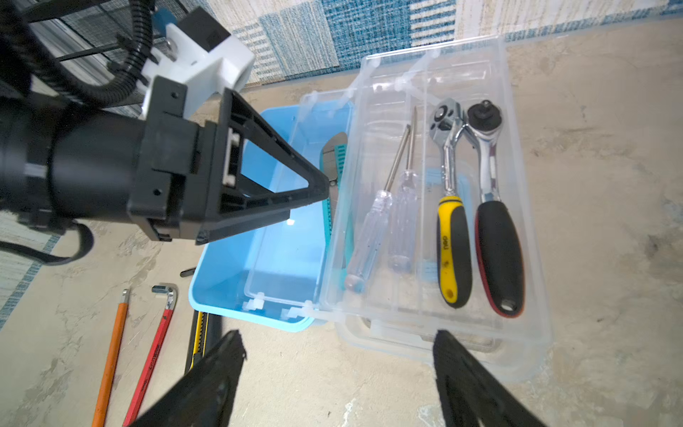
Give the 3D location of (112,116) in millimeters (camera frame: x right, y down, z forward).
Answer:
(-119, -46, 127)

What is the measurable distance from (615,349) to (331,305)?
23.8 cm

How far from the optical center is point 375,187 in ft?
0.66

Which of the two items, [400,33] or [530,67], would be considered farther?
[400,33]

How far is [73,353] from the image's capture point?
38.1 centimetres

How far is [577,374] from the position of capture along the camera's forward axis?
0.645ft

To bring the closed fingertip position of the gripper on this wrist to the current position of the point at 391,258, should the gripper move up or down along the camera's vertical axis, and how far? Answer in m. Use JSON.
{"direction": "up", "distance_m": 0.020}

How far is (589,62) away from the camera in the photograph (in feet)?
1.02

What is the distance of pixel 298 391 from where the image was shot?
256 mm

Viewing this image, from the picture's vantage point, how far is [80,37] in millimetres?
549

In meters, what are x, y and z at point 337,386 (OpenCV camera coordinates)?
(-0.001, 0.170, 0.247)

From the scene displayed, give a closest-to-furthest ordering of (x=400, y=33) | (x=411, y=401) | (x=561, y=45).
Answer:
(x=411, y=401), (x=561, y=45), (x=400, y=33)

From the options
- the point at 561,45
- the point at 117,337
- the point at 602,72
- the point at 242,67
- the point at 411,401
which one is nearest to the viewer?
the point at 242,67

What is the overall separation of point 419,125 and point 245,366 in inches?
12.27

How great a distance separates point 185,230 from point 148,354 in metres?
0.34

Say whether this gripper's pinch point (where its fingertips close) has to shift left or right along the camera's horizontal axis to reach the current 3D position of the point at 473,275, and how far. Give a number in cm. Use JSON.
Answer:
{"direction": "right", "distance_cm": 8.8}

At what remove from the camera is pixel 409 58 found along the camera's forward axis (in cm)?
23.9

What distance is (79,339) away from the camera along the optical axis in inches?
15.33

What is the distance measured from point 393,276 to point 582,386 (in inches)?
7.28

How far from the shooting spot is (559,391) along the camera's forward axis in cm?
19.6

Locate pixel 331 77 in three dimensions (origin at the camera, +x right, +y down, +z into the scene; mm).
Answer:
(-13, -244, 470)

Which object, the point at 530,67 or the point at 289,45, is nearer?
the point at 530,67

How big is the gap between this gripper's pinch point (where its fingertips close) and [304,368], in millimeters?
207

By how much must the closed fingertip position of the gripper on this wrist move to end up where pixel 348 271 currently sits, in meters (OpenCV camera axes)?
(0.008, -0.010, 0.075)

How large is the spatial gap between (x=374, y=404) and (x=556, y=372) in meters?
0.16

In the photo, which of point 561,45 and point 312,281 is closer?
point 312,281

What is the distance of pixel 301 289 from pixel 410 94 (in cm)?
23.8
